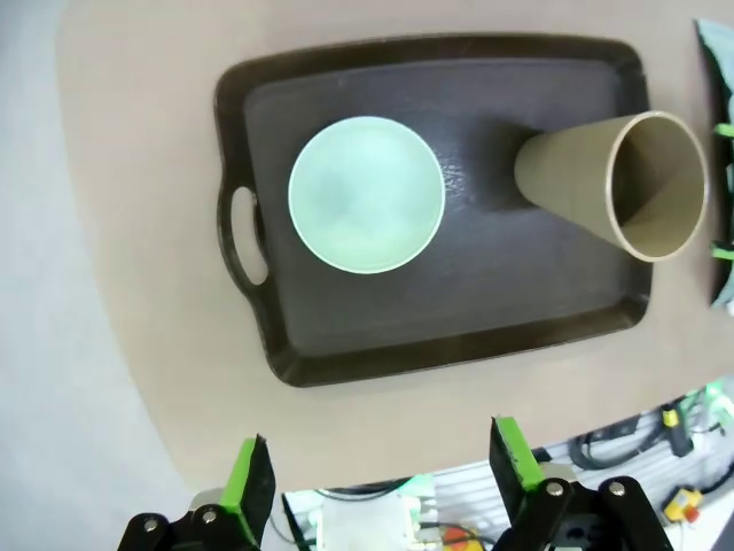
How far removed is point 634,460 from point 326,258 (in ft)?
2.761

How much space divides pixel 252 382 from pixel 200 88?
0.283 m

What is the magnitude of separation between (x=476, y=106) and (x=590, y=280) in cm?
22.4

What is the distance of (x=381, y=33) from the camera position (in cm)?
31.4

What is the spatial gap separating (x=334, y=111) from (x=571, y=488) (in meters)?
0.318

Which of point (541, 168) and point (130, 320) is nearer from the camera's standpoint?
point (541, 168)

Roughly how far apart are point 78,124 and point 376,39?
0.932 ft

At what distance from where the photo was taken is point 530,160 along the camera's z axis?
0.326 m

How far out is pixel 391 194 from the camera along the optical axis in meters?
0.333

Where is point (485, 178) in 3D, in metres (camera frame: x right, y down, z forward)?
(0.113, -0.097, 0.363)

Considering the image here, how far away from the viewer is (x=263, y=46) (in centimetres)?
30.7

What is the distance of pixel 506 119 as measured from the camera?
1.136 feet

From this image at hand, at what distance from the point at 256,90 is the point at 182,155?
0.279 ft

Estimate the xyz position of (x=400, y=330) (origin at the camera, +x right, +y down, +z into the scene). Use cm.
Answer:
(3.7, 4.4, 39.7)

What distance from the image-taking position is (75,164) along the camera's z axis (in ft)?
1.039

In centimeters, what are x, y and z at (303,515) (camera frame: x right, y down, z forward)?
(-9.3, 36.6, 58.4)

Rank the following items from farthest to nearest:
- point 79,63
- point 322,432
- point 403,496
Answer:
point 403,496, point 322,432, point 79,63

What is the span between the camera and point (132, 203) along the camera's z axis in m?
0.335

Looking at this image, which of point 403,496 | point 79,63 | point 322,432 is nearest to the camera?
point 79,63

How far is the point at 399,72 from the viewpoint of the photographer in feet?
1.065

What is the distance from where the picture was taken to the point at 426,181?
328 millimetres

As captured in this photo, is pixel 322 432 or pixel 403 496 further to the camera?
pixel 403 496

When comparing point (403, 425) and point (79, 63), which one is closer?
point (79, 63)
